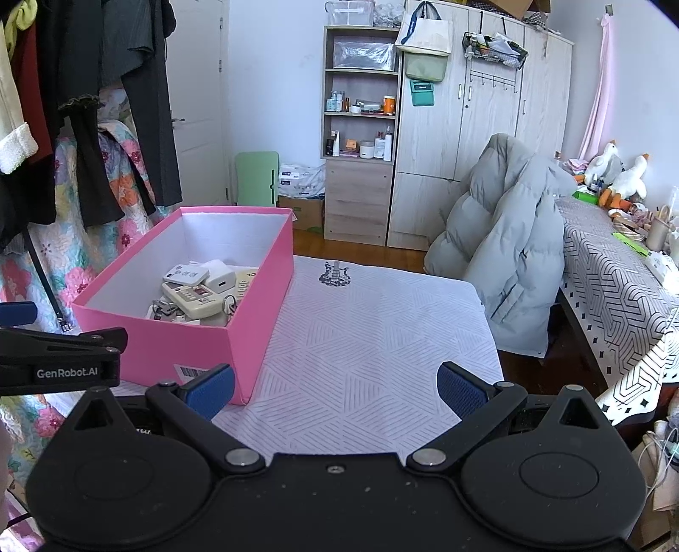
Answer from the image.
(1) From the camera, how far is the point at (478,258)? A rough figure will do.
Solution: about 31 in
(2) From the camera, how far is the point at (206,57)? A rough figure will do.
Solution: about 63 in
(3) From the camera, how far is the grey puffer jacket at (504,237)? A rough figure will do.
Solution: about 29 in
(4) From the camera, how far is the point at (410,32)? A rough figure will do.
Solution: about 50 in
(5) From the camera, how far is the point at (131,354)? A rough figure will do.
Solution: about 10 in
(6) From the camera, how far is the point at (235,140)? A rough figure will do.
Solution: about 87 in
